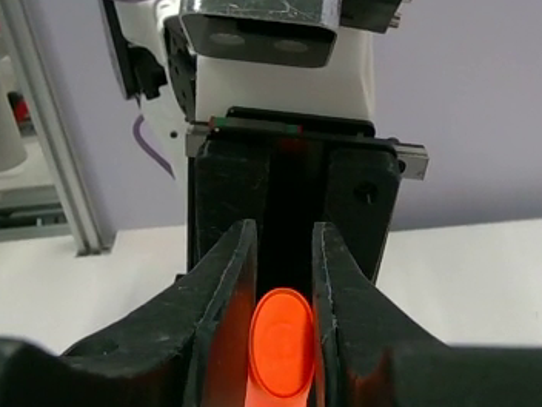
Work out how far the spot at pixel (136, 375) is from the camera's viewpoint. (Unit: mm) 52 millimeters
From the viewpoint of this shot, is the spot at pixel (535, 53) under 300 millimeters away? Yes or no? no
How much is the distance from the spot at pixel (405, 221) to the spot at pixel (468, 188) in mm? 101 millimeters
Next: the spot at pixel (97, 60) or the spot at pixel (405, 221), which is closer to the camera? the spot at pixel (97, 60)
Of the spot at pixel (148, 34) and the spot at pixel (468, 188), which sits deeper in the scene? the spot at pixel (468, 188)
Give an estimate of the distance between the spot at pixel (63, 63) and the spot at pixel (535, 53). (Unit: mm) 590 millimeters
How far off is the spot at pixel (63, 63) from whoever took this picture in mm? 753 millimeters
